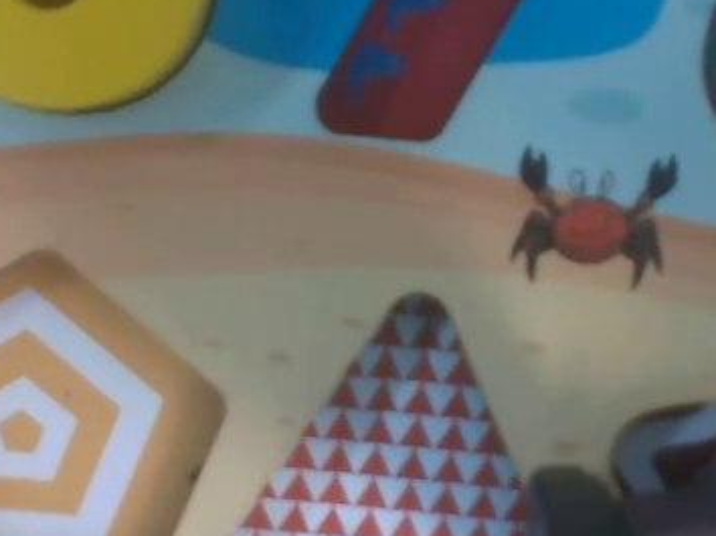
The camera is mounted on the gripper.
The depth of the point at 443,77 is 0.13 m.
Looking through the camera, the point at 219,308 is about 0.13 m away.
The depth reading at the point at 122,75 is 0.12 m.
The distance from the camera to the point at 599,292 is 0.13 m.
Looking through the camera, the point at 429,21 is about 0.13 m away.
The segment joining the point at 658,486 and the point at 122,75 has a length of 0.07 m.
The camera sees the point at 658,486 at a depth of 0.13 m.
